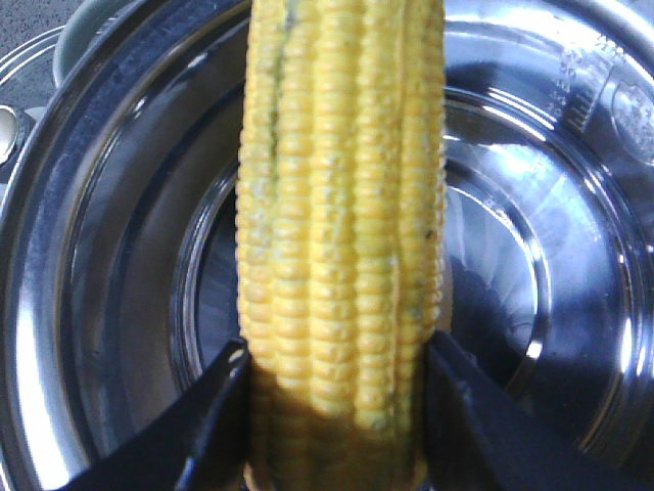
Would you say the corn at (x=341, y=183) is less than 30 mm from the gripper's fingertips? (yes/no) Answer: No.
